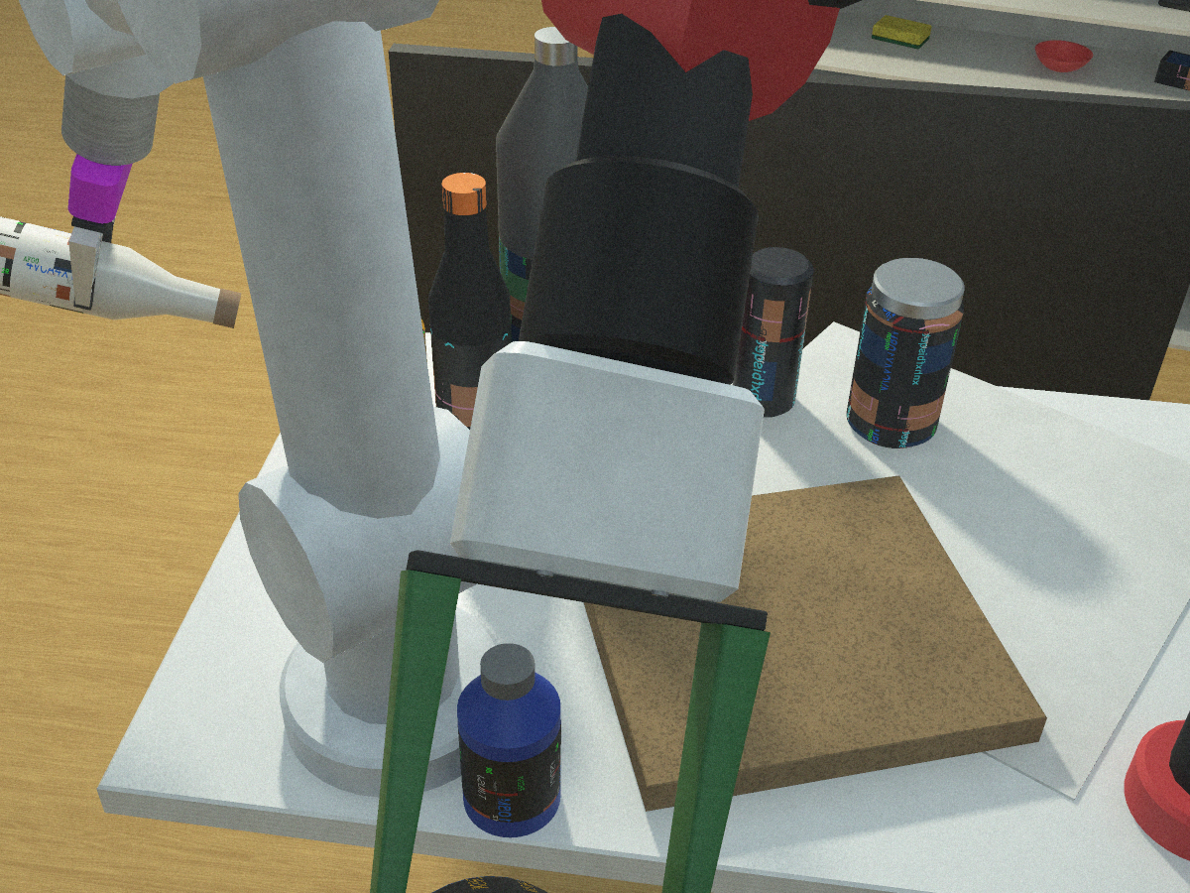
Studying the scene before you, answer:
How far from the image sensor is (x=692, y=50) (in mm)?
390

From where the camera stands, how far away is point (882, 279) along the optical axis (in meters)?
1.015

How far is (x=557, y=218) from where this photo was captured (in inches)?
15.42

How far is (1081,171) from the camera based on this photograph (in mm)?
1307

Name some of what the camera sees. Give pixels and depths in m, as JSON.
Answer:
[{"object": "box", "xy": [835, 653], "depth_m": 0.875}]

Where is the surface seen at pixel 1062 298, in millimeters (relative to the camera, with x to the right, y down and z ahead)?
(483, -153, 1396)

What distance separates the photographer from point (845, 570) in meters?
0.935

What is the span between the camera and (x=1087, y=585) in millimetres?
962

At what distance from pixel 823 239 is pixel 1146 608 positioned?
573 millimetres

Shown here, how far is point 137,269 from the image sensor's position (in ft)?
3.524

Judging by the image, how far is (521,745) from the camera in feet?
2.437

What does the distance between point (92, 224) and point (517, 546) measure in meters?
0.726

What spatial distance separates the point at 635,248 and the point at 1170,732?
0.601 meters

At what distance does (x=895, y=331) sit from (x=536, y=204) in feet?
0.928

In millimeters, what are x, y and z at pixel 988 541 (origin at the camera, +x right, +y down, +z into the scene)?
(290, 70, 997)

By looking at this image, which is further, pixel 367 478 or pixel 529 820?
pixel 529 820

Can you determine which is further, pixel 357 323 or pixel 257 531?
pixel 257 531
